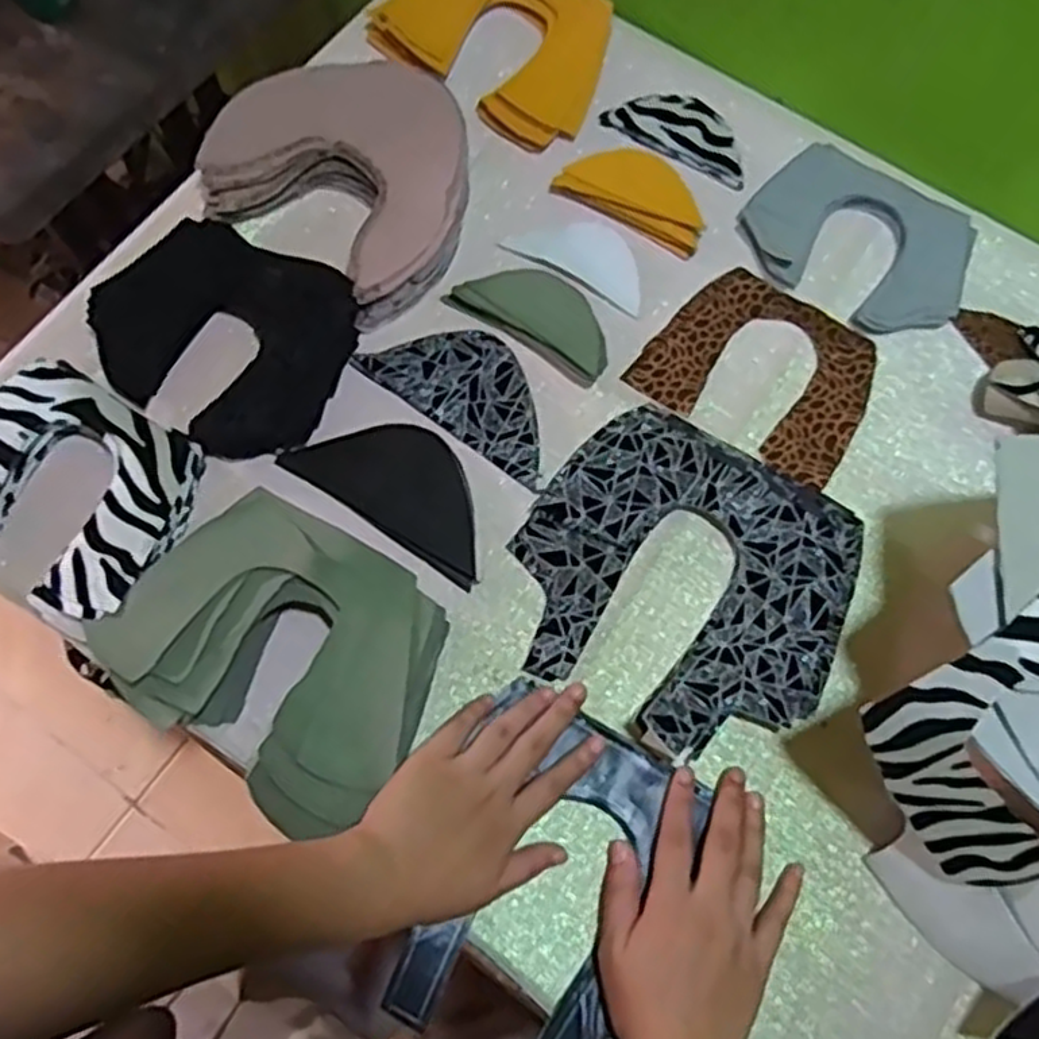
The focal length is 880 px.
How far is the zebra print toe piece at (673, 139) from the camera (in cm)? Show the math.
Edges: (599, 115), (743, 184)
True size: about 12.0 cm
Size in pixels = sqrt((743 - 599)^2 + (184 - 115)^2) = 160 px
Depth = focal length * true size / size in pixels = 880 * 12.0 / 160 = 66.0 cm
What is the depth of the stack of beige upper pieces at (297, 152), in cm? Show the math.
Edges: (194, 168), (468, 168)
True size: about 19.2 cm
Size in pixels = 468 - 194 = 274 px
Depth = focal length * true size / size in pixels = 880 * 19.2 / 274 = 61.7 cm
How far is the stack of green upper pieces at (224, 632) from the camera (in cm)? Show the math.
Edges: (164, 554), (405, 756)
True size: about 18.0 cm
Size in pixels = sqrt((405 - 164)^2 + (756 - 554)^2) = 314 px
Depth = focal length * true size / size in pixels = 880 * 18.0 / 314 = 50.4 cm
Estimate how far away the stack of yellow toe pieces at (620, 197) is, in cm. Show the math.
Edges: (555, 176), (697, 249)
True size: about 11.4 cm
Size in pixels = sqrt((697 - 555)^2 + (249 - 176)^2) = 160 px
Depth = focal length * true size / size in pixels = 880 * 11.4 / 160 = 62.7 cm
